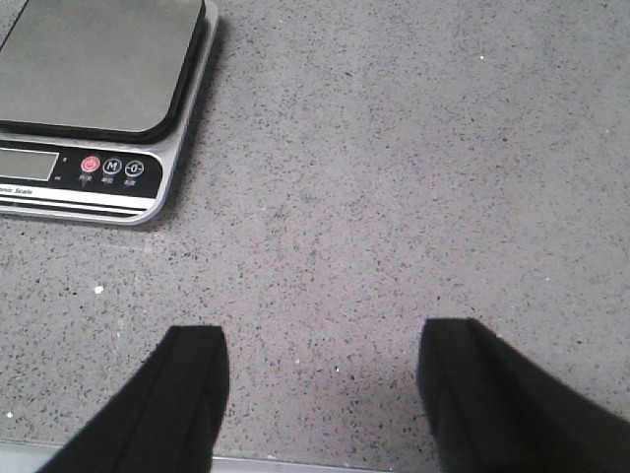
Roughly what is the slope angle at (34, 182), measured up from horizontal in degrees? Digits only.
4
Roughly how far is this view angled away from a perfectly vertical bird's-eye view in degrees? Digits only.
27
